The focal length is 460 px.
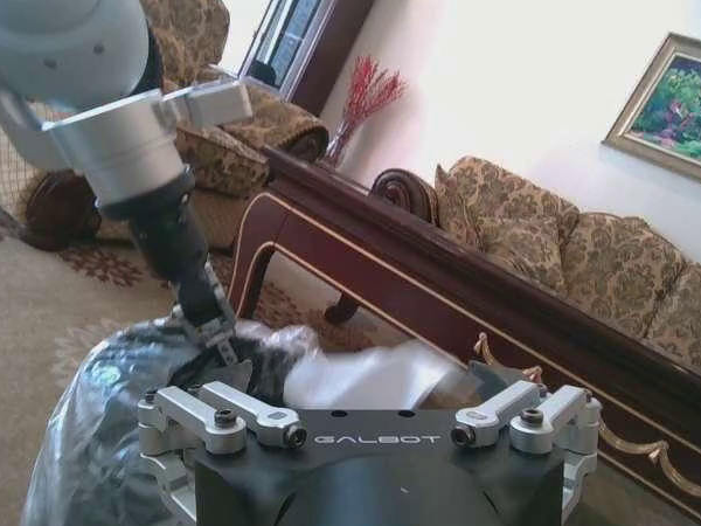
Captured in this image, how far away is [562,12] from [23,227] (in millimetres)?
3015

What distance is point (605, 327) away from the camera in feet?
2.513

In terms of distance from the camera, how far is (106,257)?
1.313m

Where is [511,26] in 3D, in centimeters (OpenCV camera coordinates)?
(100.5, -148.4, 287.5)

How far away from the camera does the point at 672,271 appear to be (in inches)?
90.08

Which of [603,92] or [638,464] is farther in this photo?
[603,92]

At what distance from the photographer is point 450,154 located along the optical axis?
300.4 cm

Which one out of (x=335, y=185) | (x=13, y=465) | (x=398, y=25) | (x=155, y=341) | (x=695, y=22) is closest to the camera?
(x=155, y=341)

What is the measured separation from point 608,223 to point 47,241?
2.495 m

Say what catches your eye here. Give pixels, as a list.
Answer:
- scrap [363, 372]

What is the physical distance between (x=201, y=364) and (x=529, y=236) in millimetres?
2254

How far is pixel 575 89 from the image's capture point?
2724 mm

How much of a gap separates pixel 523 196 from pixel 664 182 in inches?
30.60

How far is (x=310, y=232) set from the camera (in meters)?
1.028

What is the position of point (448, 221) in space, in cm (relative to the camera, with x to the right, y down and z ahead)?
(46.2, -19.7, 218.6)

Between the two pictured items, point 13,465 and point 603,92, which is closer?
point 13,465

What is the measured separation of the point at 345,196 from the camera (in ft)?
3.180

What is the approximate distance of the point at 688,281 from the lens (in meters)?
2.250
